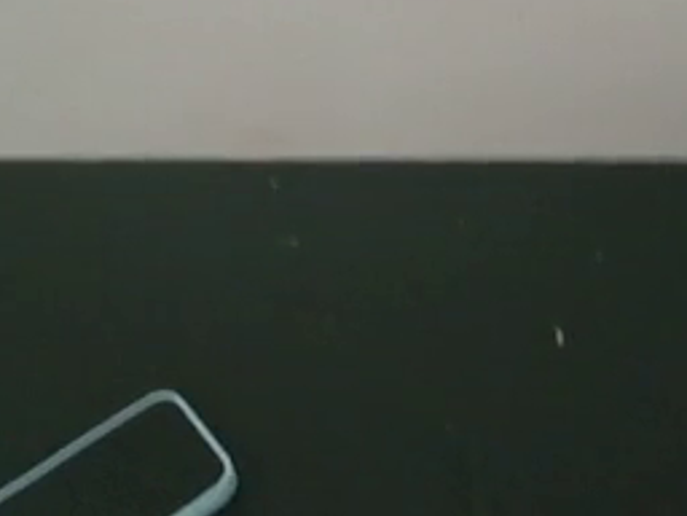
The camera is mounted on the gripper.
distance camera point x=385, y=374 552 mm
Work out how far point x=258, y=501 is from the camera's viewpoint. 514 mm
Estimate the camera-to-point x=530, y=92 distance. 617 mm
